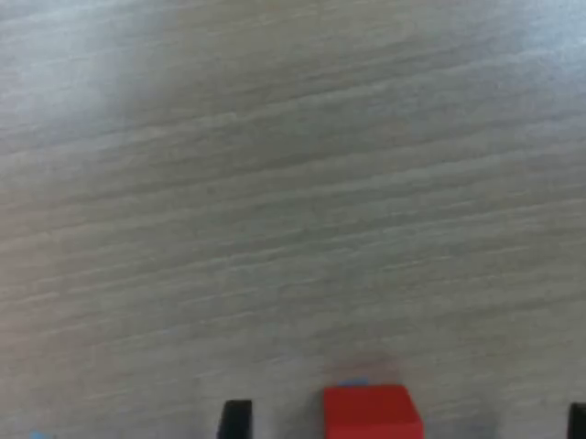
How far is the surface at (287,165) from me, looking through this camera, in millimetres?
I'd estimate 164 millimetres.
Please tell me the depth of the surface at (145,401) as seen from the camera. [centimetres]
Roughly 17.4 centimetres from the viewpoint.
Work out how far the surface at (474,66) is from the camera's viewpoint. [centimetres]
That's 16.1 centimetres.
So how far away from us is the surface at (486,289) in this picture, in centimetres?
The depth is 17.0 centimetres.
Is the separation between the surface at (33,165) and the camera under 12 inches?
Yes.
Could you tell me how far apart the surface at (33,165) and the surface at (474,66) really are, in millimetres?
Just about 130 millimetres.
